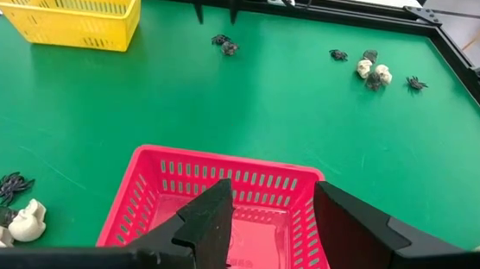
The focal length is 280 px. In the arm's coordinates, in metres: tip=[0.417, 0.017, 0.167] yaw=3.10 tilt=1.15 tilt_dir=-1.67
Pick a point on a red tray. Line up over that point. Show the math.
Red tray: at (255, 233)
Going straight down, the gripper lands: below the picture
Gap right in the picture: about 0.013 m
Gap up in the picture: about 0.057 m
Picture right, in the arm's axes = (cos(yaw), sin(yaw)) = (cos(3.10), sin(3.10)) = (-0.999, 0.042)
Picture up, in the arm's axes = (-sin(yaw), cos(yaw)) = (-0.042, -0.999)
Move = gap right * picture right + gap up * picture up = 0.013 * (-0.999, 0.042) + 0.057 * (-0.042, -0.999) = (-0.015, -0.056) m
New position = tip + move = (0.417, 0.017) + (-0.015, -0.056) = (0.402, -0.039) m
Length of the move = sqrt((-0.015)^2 + (-0.056)^2) = 0.058 m
Lined up before the move (within 0.02 m)? 0.058 >= 0.02, so no
